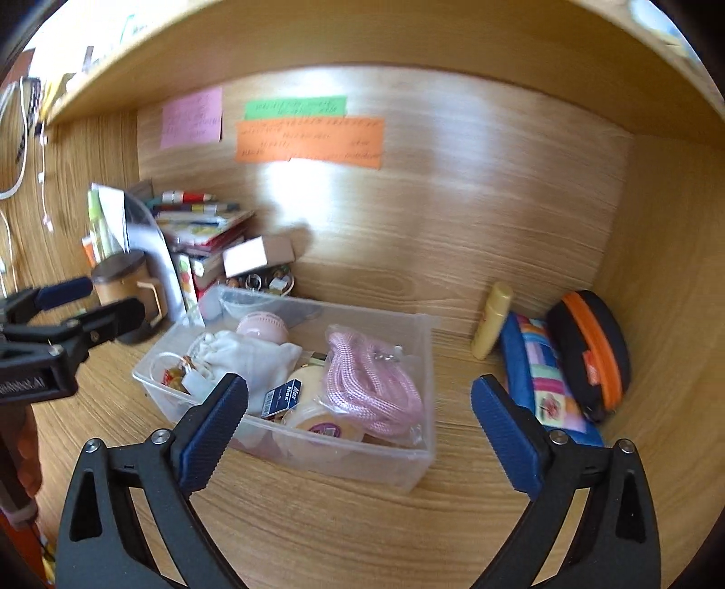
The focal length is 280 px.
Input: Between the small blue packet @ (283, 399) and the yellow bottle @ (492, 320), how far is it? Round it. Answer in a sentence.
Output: It comes to 25 centimeters.
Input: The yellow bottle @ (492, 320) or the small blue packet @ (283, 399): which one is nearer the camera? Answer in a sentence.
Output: Pretty sure it's the small blue packet.
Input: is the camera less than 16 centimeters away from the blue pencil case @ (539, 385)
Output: no
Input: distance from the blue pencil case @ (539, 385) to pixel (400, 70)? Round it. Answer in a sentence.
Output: It's about 37 centimeters.
